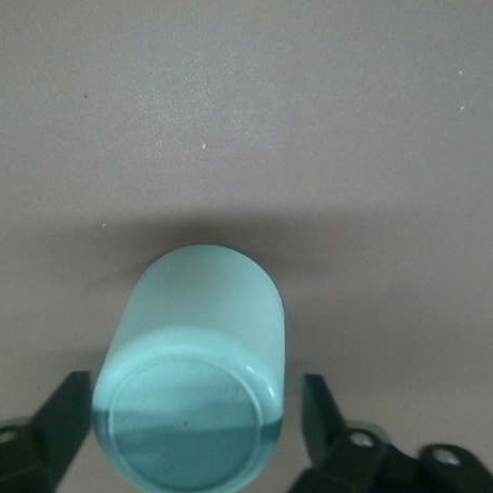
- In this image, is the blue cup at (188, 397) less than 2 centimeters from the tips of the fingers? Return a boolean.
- false
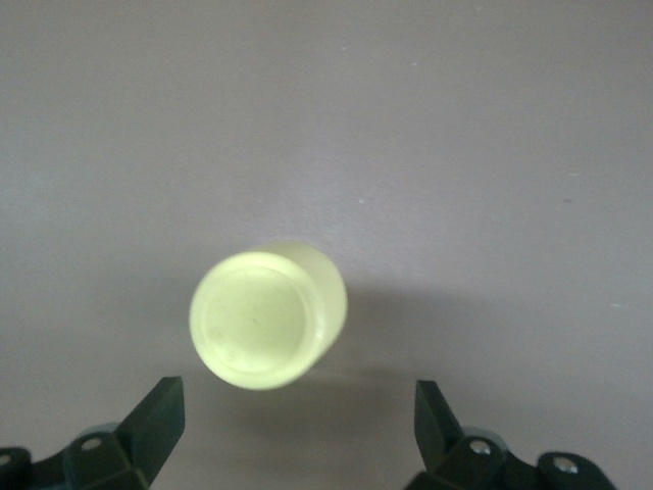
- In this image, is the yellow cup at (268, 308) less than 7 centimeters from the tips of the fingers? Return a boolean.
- true
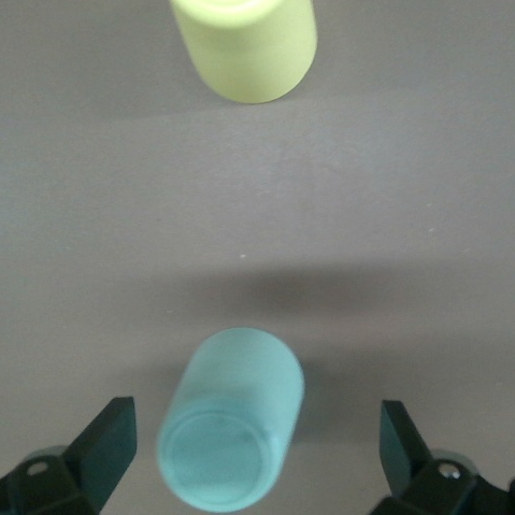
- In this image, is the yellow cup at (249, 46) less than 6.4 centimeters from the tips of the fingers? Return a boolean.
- false
